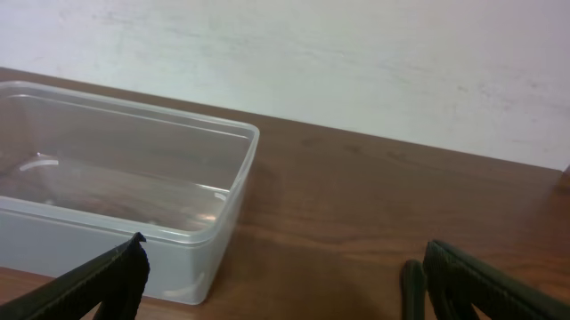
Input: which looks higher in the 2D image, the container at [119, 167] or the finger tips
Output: the container at [119, 167]
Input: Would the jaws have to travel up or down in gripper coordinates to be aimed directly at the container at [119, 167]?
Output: down
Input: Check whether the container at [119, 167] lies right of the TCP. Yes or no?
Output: no
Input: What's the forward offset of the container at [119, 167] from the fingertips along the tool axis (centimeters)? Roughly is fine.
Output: 27
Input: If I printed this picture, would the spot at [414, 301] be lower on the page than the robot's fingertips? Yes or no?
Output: yes
